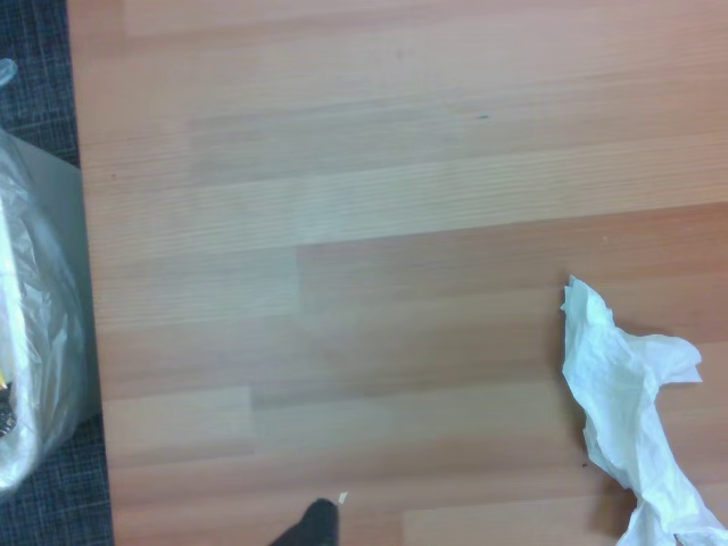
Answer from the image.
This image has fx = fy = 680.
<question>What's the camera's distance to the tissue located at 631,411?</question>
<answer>0.379 m.</answer>
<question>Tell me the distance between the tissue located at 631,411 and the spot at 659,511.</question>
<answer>0.056 m.</answer>
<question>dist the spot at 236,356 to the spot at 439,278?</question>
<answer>0.129 m.</answer>
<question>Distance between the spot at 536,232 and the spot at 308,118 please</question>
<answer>0.150 m.</answer>
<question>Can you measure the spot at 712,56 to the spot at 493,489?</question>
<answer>0.287 m.</answer>
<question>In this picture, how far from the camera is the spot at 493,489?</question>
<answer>0.404 m.</answer>
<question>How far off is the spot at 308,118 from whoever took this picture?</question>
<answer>0.404 m.</answer>
